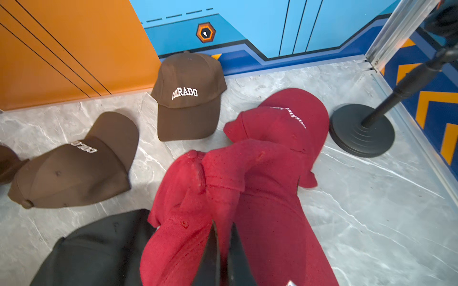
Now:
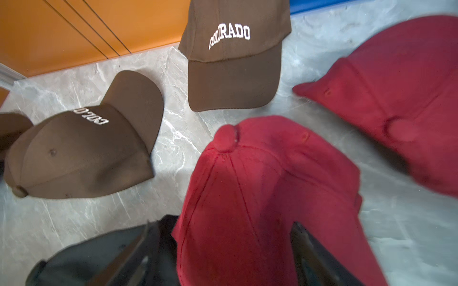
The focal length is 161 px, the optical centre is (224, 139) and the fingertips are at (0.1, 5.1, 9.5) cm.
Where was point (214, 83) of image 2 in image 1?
[175, 123]
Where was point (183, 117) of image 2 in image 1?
[153, 145]
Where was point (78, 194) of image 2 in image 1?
[73, 203]
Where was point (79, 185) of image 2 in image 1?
[75, 196]
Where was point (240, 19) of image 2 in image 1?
[190, 85]
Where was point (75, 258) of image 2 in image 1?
[85, 232]
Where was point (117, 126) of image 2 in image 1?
[103, 154]
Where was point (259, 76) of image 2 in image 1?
[204, 118]
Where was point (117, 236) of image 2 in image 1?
[111, 218]
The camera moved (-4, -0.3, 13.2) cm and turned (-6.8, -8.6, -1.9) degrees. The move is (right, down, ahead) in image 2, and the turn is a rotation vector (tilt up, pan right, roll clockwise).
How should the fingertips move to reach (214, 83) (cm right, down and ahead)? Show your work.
In image 1: (175, 123)
Lens distortion: small, but non-square pixels can throw off triangulation
Depth ≈ 24.3 cm
Right of the camera ≈ -1.4 cm
Down from the camera ≈ -7.9 cm
Offset = (right, down, depth) - fingertips = (-1.4, -7.9, 24.3) - (0.1, 5.1, 9.5) = (-1.5, -13.0, 14.8) cm
Between the fingers? no
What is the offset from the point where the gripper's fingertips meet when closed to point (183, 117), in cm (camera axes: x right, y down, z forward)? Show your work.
In image 1: (153, 145)
Lens distortion: small
With the camera's turn undone = (153, 145) rotated by (6.8, 8.6, 1.9) degrees = (180, 124)
Shift in y = 124 - 117 = 7 px, too small to triangulate
Depth ≈ 27.7 cm
Right of the camera ≈ -7.1 cm
Down from the camera ≈ -3.6 cm
Offset = (right, down, depth) - fingertips = (-7.1, -3.6, 27.7) - (0.1, 5.1, 9.5) = (-7.2, -8.7, 18.2) cm
Between the fingers? no
